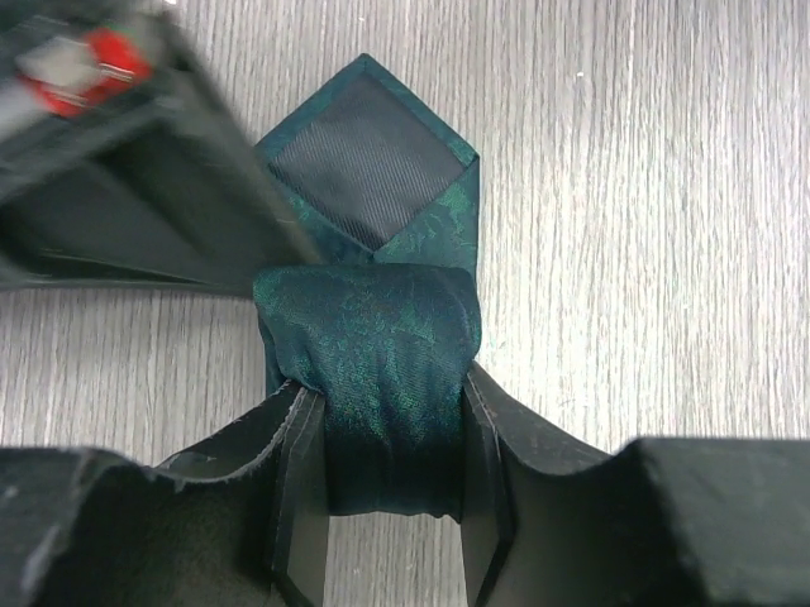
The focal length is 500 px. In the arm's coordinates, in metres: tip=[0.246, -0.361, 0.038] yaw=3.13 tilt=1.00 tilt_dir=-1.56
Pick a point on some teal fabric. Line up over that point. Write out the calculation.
Teal fabric: pixel (375, 329)
Spot straight below the gripper: (395, 367)
Offset right in the picture ~ -0.003 m
Offset up in the picture ~ 0.009 m
Picture right, in the arm's axes = (cos(yaw), sin(yaw)) = (cos(3.13), sin(3.13)) = (-1.000, 0.012)
Picture up, in the arm's axes = (-sin(yaw), cos(yaw)) = (-0.012, -1.000)
Move = offset right * picture right + offset up * picture up = -0.003 * (-1.000, 0.012) + 0.009 * (-0.012, -1.000) = (0.003, -0.009) m
Target = tip + move = (0.246, -0.361) + (0.003, -0.009) = (0.249, -0.370) m
Length of the move = sqrt(0.003**2 + (-0.009)**2) = 0.009 m
Already lined up (within 0.02 m)? 0.009 < 0.02, so yes
